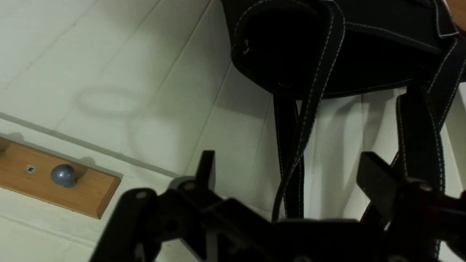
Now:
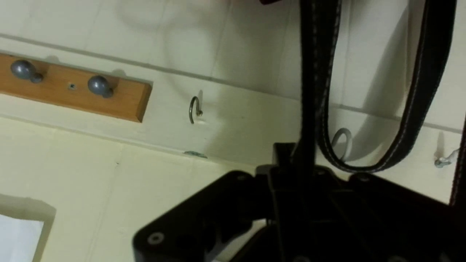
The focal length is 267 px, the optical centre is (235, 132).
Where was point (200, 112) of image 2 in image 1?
hidden
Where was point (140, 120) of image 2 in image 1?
[99, 217]
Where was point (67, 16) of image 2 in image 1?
[47, 95]
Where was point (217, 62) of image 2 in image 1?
[192, 162]
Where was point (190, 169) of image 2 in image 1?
out of view
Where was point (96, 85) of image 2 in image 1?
[61, 174]
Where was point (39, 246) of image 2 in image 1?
out of view
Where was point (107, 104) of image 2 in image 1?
[66, 195]
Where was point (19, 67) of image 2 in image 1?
out of view
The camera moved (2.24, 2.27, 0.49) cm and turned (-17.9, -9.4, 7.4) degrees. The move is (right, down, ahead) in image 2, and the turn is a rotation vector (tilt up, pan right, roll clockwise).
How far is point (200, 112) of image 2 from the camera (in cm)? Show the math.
Match in image 1: hidden, so can't triangulate
Estimated depth ≈ 30.4 cm
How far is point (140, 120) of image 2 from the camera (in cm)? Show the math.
Match in image 1: (99, 217)
Lens distortion: small
Corrected for the turn = (99, 217) rotated by (17.9, 9.4, -7.4) degrees = (161, 141)
Parallax in x = 161 - 140 = 21 px
Pixels from centre = 161 - 235 = -74 px
Depth = (focal length * move right - pixels from centre * move ahead) / parallax = (267 * 2.24 - (-74) * 0.49) / 21 = (598.08 - (-36.26)) / 21 = 634.34 / 21 = 30.2 cm
